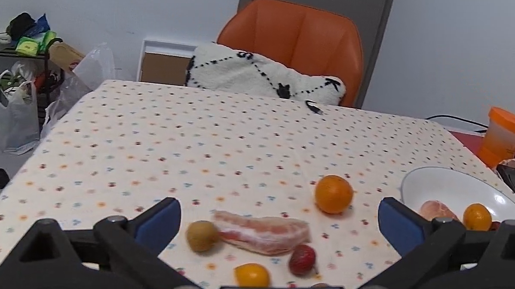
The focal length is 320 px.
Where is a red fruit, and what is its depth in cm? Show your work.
Position in the image: (302, 260)
Endpoints: (288, 260), (316, 260)
Span in the image = 316 - 288 = 28 px
Actual span ≈ 2.2 cm
Distance = focal length * actual span / span in the image = 320 * 2.2 / 28 = 25.1 cm
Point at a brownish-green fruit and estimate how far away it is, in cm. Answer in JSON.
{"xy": [203, 235], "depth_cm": 23.8}
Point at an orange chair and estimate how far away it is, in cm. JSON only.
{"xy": [297, 44], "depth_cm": 103.4}
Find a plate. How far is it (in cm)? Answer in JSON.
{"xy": [448, 186], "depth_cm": 38.1}
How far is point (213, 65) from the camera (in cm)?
90.5
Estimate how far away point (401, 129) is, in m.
0.599
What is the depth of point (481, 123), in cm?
106.9
